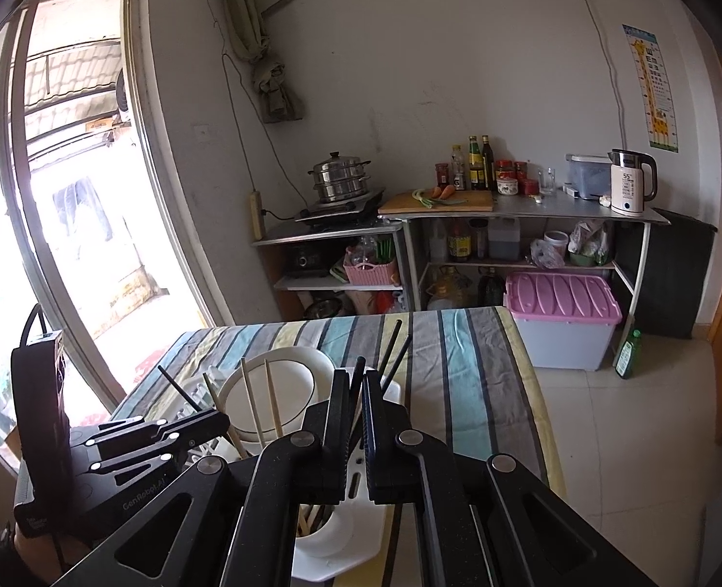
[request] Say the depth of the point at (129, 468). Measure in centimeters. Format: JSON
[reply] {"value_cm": 10.1}
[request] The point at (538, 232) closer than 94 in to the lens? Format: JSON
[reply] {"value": true}
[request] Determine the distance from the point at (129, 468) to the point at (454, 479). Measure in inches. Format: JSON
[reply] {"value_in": 6.2}
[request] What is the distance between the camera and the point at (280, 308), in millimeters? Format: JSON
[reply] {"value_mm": 1587}
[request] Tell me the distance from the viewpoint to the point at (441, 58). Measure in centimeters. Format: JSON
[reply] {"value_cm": 106.2}
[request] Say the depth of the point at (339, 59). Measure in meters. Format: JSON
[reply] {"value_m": 1.214}
